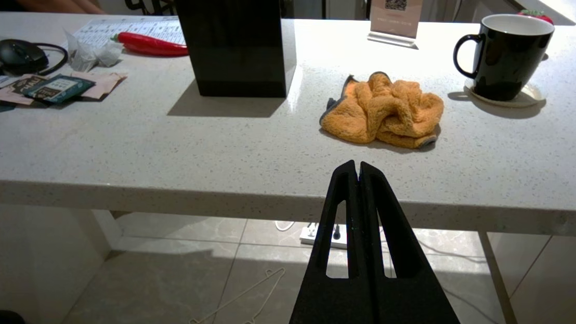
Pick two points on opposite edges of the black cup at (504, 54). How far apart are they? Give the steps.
Physical size ≈ 10.6 cm
Edge pixels: (466, 35), (535, 70)
Size in the image = √((535 - 466)² + (70 - 35)²) = 77 px
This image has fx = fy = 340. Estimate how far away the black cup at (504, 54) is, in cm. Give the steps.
Distance = focal length × physical size / size in the image = 340 × 10.6 / 77 = 46.8 cm
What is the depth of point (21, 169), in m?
0.38
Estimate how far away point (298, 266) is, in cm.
132.3
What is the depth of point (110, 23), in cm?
77.1
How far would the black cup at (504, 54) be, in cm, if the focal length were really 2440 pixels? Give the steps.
Distance = focal length × physical size / size in the image = 2440 × 10.6 / 77 = 335.9 cm
